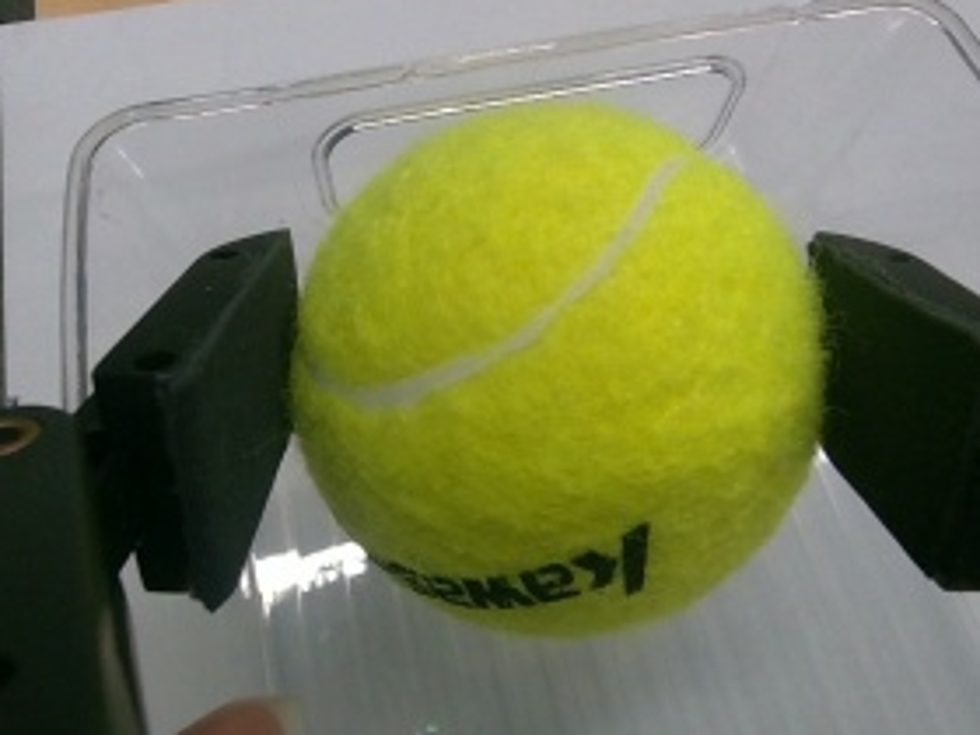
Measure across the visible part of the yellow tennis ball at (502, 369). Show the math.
True size ~ 6.6 cm
Edge pixels: (295, 369), (820, 369)
Size in pixels = 820 - 295 = 525 px
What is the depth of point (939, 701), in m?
0.16
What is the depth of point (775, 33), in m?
0.15
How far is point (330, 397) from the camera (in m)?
0.09
